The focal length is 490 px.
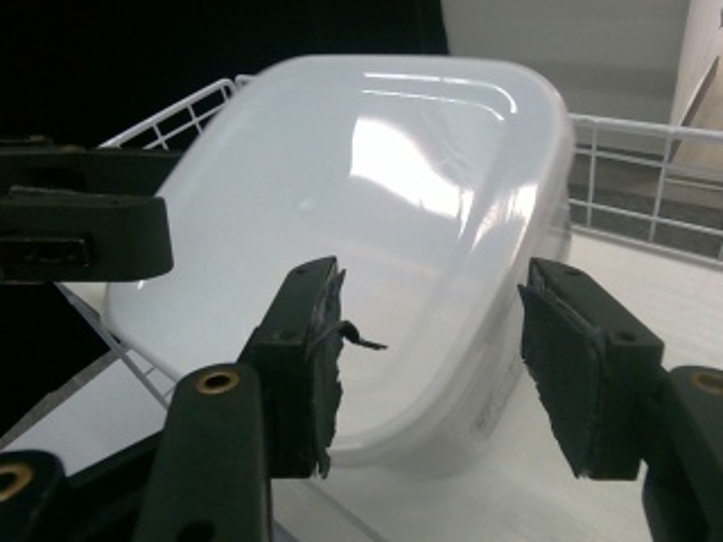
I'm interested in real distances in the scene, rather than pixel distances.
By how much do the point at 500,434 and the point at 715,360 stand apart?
2.96 inches

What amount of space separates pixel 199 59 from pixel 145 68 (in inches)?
4.75

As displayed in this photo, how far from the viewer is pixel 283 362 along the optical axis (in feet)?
0.239

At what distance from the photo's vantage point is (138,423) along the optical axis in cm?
45.6

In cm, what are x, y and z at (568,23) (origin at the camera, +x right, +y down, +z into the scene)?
(62.5, -74.7, 143.5)

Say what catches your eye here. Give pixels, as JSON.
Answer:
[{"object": "container", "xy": [367, 193]}]

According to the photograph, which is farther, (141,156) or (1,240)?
(141,156)

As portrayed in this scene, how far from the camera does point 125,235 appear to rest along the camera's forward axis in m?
0.136

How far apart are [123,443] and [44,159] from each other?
34.3 cm

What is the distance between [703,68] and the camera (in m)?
1.680

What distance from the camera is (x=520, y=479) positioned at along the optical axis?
5.44 inches

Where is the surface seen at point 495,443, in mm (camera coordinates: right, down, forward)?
(41, 53, 147)

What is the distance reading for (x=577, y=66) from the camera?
149.7cm

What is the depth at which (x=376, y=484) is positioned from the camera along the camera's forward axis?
0.147 m

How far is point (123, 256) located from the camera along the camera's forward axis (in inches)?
5.46

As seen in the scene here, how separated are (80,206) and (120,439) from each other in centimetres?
38.4

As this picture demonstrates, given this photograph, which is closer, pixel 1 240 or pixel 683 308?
pixel 1 240

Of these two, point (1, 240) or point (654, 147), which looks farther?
point (654, 147)
